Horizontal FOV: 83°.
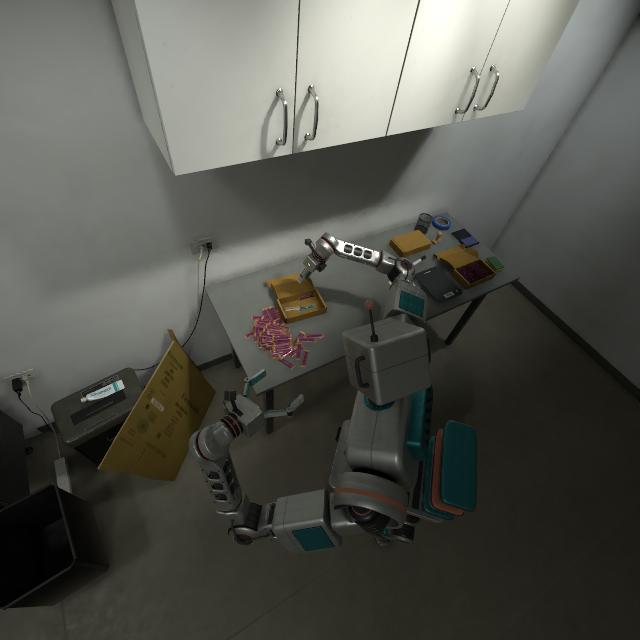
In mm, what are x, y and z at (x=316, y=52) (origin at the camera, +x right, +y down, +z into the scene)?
(-9, -671, 910)

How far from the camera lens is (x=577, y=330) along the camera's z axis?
2738 millimetres

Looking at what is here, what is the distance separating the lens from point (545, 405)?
7.957 ft

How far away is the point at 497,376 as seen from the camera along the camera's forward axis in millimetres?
2525

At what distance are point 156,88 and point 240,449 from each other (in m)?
1.765

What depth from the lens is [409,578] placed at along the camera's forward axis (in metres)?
1.767

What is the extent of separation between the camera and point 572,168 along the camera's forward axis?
2396mm

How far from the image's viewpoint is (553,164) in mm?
2490

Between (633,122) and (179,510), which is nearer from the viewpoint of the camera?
(179,510)

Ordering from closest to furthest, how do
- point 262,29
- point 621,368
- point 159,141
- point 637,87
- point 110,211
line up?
1. point 262,29
2. point 159,141
3. point 110,211
4. point 637,87
5. point 621,368

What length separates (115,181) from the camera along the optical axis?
121.5 centimetres

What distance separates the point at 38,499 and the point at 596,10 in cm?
335.7

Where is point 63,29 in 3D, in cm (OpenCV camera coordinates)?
(-63.1, -71.5, 89.3)

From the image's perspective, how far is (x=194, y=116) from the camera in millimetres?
879

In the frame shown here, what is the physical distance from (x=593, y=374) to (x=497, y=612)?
5.757 ft

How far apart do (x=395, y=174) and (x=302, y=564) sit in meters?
1.994

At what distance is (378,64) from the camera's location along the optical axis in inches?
40.02

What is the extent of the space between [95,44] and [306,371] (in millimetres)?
1229

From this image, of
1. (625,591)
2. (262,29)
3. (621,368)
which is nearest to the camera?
(262,29)

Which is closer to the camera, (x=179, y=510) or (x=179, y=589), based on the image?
(x=179, y=589)

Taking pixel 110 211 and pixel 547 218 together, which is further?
pixel 547 218

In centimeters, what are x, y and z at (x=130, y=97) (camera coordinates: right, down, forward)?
(-55.5, -65.2, 106.3)

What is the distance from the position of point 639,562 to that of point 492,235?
2264mm
